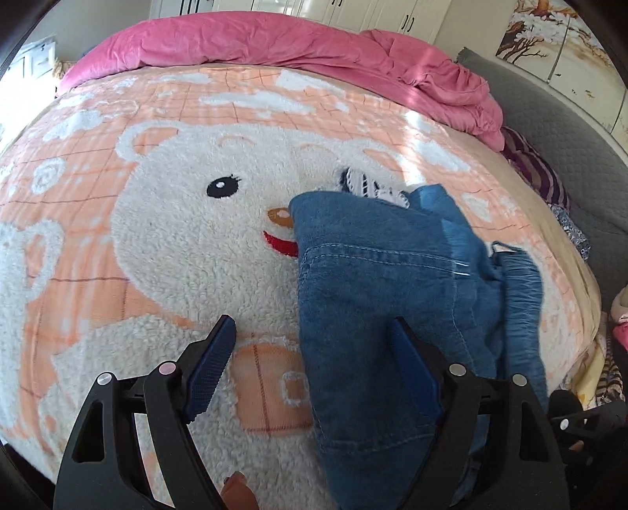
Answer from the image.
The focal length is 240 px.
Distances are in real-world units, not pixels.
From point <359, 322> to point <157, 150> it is 24 cm.
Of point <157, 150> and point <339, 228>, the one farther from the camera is point <157, 150>.
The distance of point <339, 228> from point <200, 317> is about 9 cm.
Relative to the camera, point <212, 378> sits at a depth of 8 cm.
